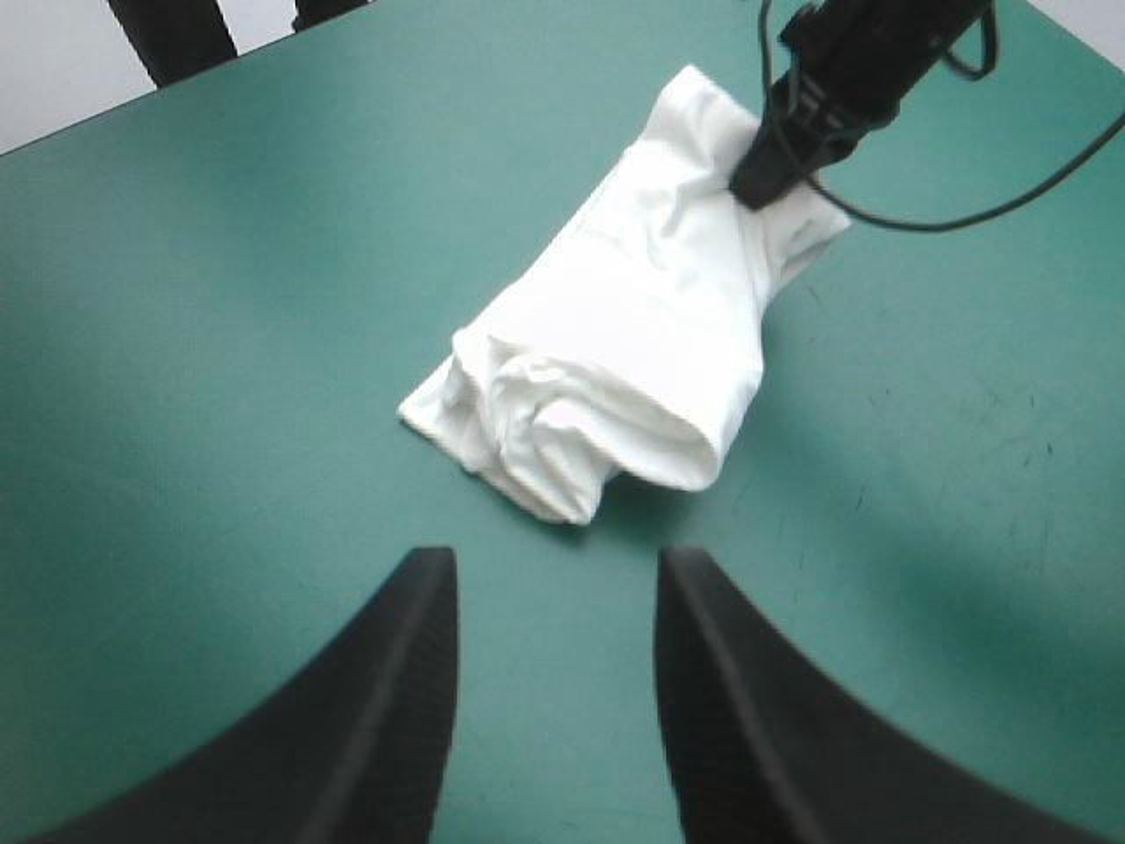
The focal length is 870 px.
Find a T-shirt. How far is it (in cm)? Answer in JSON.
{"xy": [616, 352], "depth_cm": 43.6}
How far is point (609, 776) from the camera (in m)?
0.422
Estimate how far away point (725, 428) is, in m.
0.426
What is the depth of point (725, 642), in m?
0.089
